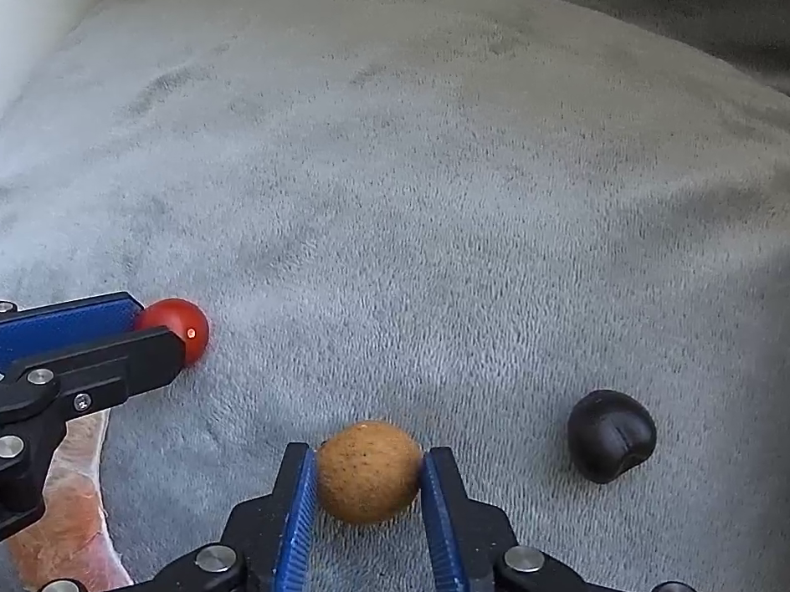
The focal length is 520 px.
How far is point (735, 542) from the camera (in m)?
0.107
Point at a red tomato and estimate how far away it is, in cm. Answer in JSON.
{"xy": [175, 313], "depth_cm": 15.8}
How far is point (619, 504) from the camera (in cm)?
12.0
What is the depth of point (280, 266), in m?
0.169
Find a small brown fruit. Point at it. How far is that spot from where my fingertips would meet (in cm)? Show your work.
Where the fingertips would meet: at (366, 473), depth: about 12.9 cm
Small brown fruit: at (370, 461), depth: about 11.9 cm
Forward = object depth - fingertip depth = 11.9 - 12.9 = -1.0 cm
Right of the fingertips: about 0.1 cm
Down from the fingertips: about -0.6 cm
Distance = sqrt(forward^2 + right^2 + down^2) = sqrt((-1.0)^2 + 0.1^2 + (-0.6)^2) = 1.2 cm
